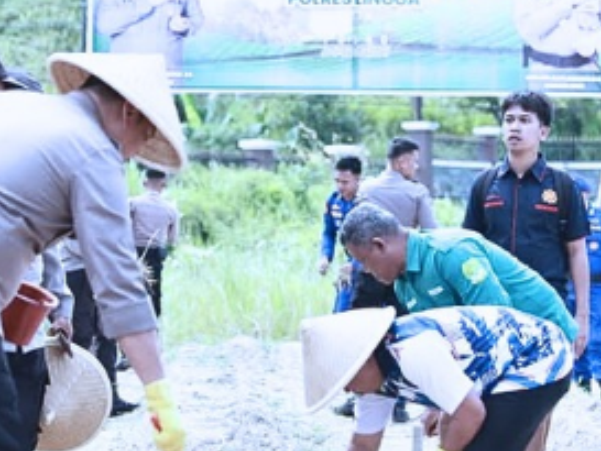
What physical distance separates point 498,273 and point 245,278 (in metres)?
11.9

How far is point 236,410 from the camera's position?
11.0m

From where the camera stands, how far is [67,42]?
1496 inches

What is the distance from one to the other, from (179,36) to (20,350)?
10730 mm

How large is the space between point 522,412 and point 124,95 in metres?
2.23

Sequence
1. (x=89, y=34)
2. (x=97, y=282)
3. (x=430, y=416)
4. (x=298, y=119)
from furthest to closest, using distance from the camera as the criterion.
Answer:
(x=298, y=119)
(x=89, y=34)
(x=430, y=416)
(x=97, y=282)

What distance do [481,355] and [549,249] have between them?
2.66 metres

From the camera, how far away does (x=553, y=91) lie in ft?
53.0

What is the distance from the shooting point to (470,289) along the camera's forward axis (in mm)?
6581

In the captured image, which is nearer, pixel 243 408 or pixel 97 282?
pixel 97 282

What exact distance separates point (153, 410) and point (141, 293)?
1.00ft

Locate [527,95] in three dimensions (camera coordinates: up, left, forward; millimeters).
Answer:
(615, -1074, 8783)

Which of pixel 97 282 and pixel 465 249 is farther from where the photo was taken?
pixel 465 249

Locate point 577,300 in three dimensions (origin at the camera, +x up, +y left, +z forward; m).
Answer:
(-0.36, -1.35, 9.04)

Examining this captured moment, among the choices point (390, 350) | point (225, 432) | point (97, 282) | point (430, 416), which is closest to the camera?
point (97, 282)

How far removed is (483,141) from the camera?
29.2 m

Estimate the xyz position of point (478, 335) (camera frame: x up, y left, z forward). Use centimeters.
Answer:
(-38, -61, 637)

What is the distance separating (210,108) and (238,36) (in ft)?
62.1

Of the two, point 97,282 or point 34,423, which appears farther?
point 34,423

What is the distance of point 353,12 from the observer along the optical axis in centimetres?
1675

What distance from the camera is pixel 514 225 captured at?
892 cm

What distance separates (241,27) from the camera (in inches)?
656

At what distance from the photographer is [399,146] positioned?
12383 millimetres
